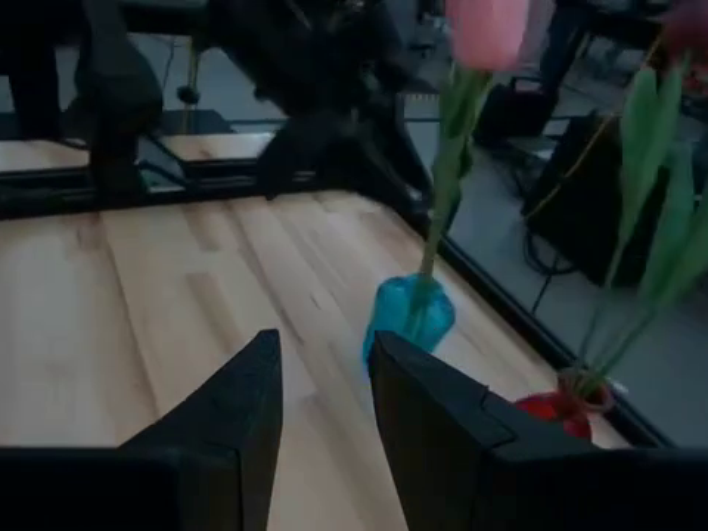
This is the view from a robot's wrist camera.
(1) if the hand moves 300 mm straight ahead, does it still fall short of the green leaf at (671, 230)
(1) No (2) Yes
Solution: 1
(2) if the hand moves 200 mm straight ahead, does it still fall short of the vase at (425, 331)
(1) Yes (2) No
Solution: 1
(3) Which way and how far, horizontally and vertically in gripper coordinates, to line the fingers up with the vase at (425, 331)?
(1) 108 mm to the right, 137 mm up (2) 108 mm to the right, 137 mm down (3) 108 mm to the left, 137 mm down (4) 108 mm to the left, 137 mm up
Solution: 2
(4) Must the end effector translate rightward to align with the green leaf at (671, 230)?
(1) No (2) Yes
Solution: 2
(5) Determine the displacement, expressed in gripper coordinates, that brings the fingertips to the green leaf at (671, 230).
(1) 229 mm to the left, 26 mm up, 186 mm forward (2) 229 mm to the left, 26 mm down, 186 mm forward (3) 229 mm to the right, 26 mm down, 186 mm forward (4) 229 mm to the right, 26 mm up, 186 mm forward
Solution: 3
